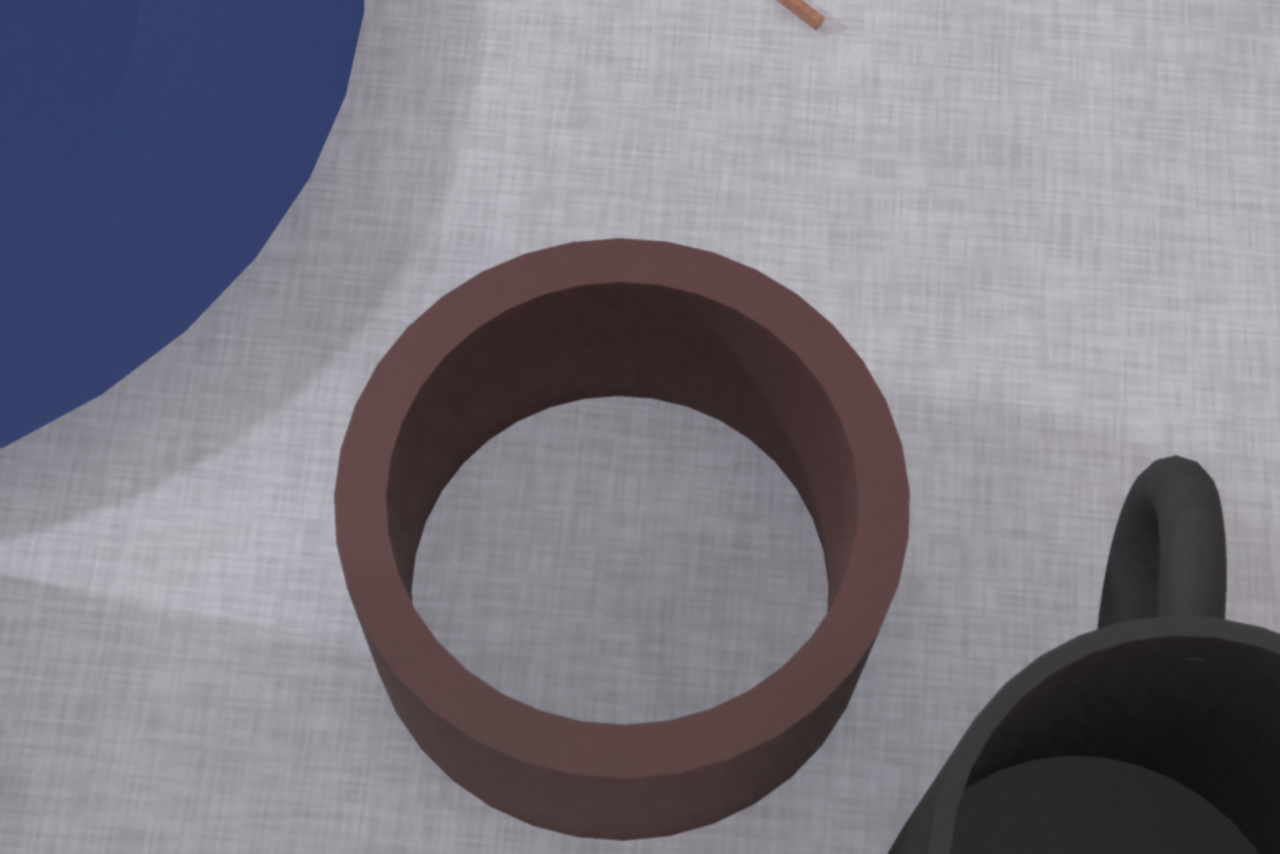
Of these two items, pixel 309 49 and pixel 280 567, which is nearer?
pixel 280 567

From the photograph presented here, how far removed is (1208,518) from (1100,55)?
143 millimetres

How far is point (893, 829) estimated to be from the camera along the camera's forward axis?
0.355 meters

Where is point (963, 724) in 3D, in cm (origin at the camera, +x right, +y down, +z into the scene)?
(5.8, 5.3, 36.2)

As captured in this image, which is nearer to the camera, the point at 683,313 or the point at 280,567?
the point at 683,313

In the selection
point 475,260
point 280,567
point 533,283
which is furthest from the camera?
point 475,260

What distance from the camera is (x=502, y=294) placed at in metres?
0.340

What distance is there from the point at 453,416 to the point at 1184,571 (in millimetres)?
129

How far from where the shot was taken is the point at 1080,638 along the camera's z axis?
0.950 feet

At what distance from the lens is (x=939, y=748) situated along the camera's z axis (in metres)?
0.361

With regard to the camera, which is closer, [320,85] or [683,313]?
[683,313]

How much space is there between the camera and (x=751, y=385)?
14.25 inches

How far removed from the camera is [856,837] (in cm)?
35.4

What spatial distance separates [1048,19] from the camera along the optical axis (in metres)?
0.421

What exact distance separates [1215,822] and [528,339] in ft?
0.478

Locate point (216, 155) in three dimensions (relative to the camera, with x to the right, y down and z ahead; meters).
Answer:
(-0.081, -0.052, 0.391)

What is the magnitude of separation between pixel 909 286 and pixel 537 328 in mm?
84

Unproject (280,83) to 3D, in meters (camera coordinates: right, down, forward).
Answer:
(-0.070, -0.067, 0.397)

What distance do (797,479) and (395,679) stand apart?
0.092 meters

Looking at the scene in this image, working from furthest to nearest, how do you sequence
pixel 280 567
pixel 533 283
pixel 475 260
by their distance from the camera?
1. pixel 475 260
2. pixel 280 567
3. pixel 533 283

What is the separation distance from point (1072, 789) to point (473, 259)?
0.493 feet

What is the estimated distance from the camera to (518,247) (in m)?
0.398

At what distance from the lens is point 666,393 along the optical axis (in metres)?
0.382
